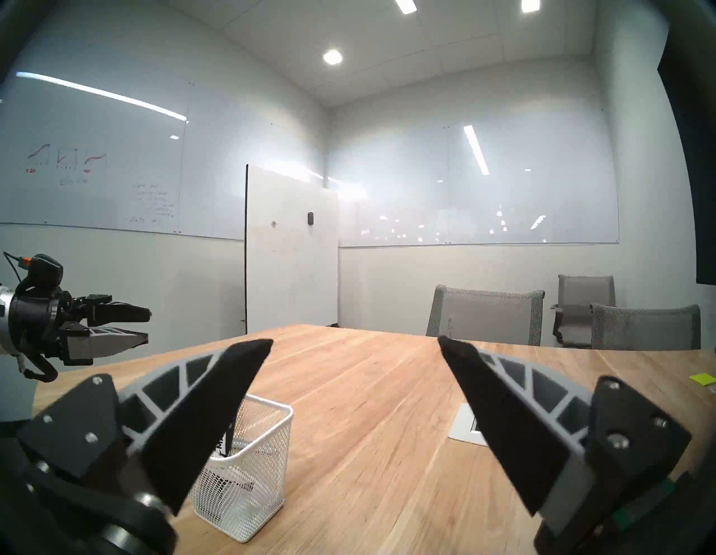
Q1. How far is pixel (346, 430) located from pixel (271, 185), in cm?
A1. I'd say 222.8 cm.

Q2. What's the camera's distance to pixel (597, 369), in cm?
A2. Estimated at 57.2 cm.

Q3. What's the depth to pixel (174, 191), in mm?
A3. Pixel (174, 191) sits about 1848 mm away.

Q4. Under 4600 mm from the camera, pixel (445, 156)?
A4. yep

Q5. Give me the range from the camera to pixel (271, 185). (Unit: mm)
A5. Looks like 2280 mm.

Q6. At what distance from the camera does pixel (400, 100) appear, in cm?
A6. The camera is 286.3 cm from pixel (400, 100).

